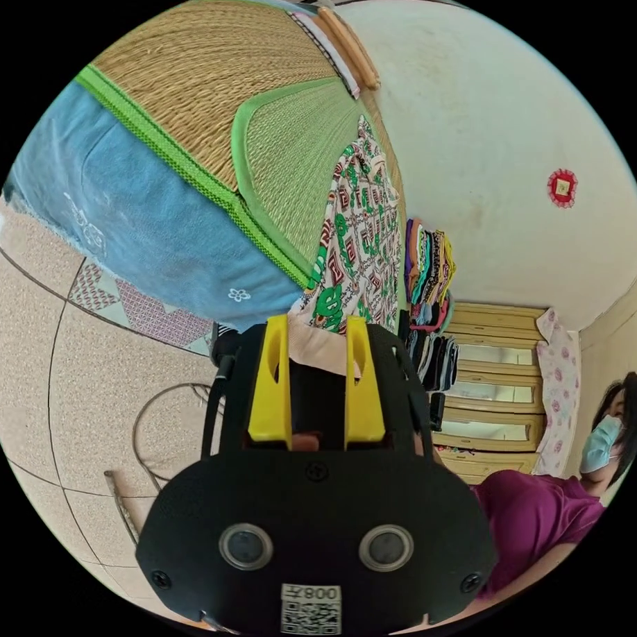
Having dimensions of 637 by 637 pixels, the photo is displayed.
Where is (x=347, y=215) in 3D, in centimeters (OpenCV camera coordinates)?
(6.2, -22.0, 38.4)

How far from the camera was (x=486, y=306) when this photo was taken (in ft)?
6.701

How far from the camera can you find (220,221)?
0.511ft

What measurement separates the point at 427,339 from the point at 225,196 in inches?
80.37

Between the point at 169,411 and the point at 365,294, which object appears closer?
the point at 365,294

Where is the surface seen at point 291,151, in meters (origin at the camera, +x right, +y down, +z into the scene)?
(-0.036, -0.231, 0.212)

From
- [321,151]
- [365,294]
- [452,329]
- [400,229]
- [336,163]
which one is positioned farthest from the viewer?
[452,329]

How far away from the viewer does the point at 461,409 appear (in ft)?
5.868

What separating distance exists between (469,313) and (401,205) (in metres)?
1.868

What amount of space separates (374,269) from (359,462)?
0.576m

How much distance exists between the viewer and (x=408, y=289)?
1.413 meters

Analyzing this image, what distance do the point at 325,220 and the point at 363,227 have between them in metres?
0.228

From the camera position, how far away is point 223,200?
0.465 feet

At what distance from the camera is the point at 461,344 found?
2.041 m

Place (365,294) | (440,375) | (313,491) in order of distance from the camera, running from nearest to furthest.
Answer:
(313,491)
(365,294)
(440,375)

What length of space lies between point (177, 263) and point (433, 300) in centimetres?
166.0

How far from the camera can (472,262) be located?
63.03 inches

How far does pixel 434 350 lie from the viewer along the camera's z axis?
1.721m

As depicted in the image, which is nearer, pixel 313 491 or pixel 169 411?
pixel 313 491

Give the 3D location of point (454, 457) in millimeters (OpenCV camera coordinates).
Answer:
(1549, 1560, 1546)

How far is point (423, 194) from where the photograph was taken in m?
1.175

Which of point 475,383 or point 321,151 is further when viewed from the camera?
point 475,383

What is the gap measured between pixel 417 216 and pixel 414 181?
336 millimetres
